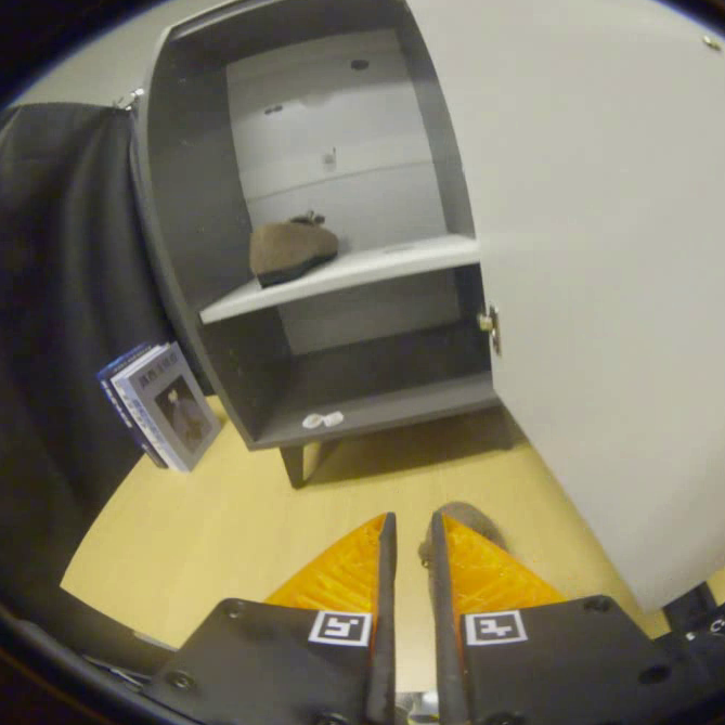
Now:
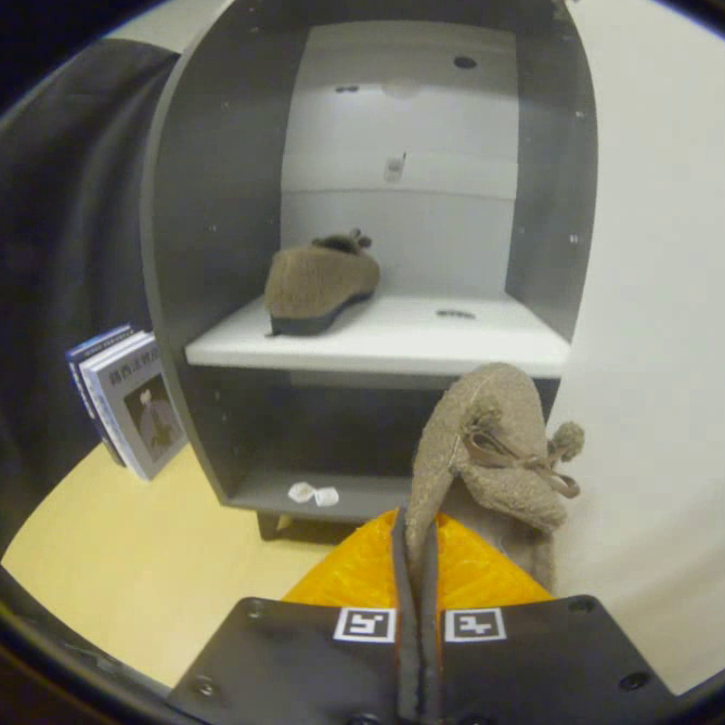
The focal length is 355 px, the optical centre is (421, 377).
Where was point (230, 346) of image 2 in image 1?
[233, 302]
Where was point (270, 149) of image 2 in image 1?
[226, 169]
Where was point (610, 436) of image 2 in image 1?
[519, 281]
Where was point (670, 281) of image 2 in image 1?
[505, 159]
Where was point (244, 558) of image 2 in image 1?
[278, 511]
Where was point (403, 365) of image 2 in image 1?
[359, 279]
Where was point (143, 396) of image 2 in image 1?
[171, 395]
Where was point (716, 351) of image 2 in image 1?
[538, 181]
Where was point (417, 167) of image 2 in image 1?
[347, 156]
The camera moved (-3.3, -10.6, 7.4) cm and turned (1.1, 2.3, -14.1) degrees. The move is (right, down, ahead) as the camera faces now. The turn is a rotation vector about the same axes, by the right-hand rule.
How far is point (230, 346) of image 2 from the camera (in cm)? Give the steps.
Match in image 1: (233, 302)
Lens distortion: too large to triangulate
Estimated depth ≈ 25.6 cm
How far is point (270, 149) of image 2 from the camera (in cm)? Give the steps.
Match in image 1: (226, 169)
Lens distortion: too large to triangulate
Estimated depth ≈ 33.3 cm
